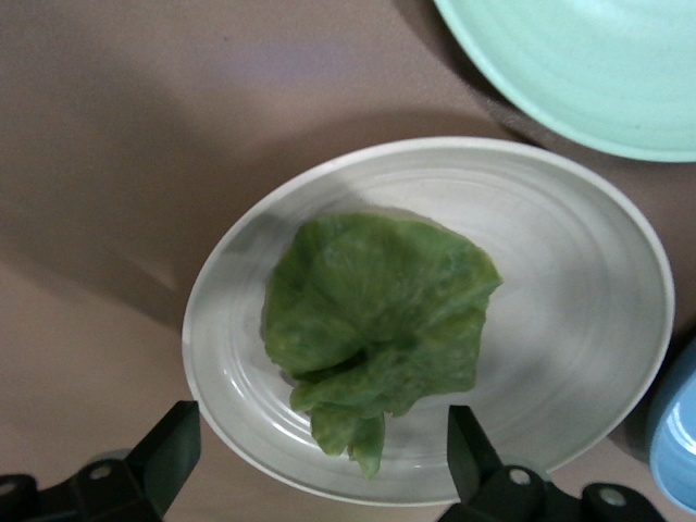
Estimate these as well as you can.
(1) State whether the green lettuce appears left or right of the gripper.
Solution: Right.
(2) Can you tell me the distance from the gripper's fingers to the beige plate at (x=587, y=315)?
Solution: 0.122 m.
(3) wrist view, fingers at the green lettuce, up or down?
Solution: Up.
